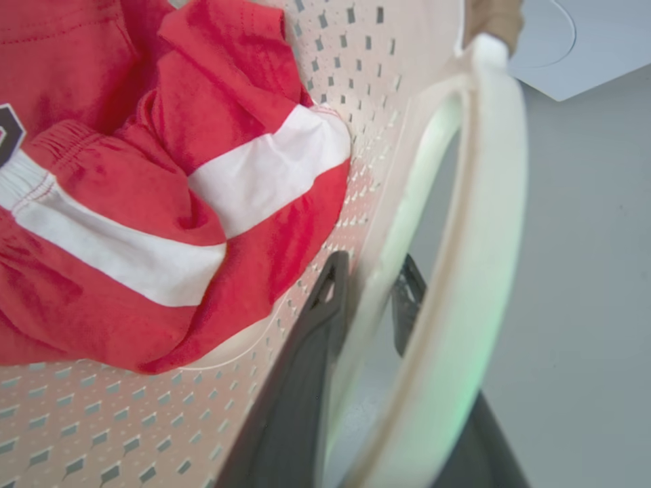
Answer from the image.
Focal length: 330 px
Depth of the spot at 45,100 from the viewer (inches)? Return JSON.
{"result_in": 6.8}
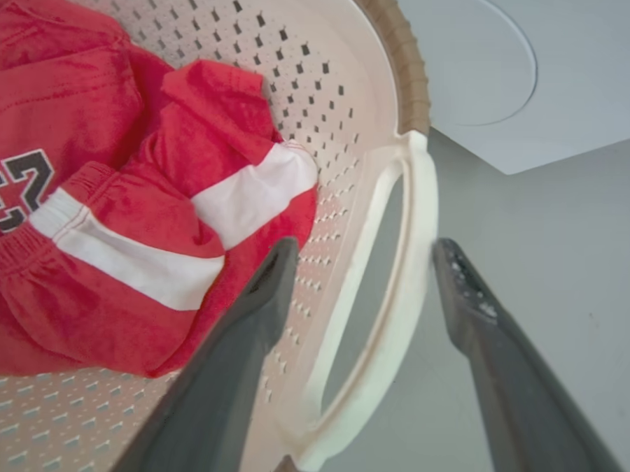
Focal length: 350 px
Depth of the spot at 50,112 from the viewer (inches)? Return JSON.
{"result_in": 7.2}
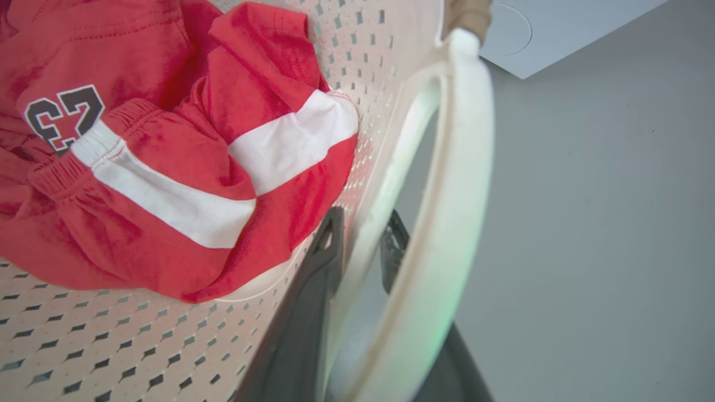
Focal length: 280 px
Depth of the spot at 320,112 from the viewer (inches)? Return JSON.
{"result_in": 7.6}
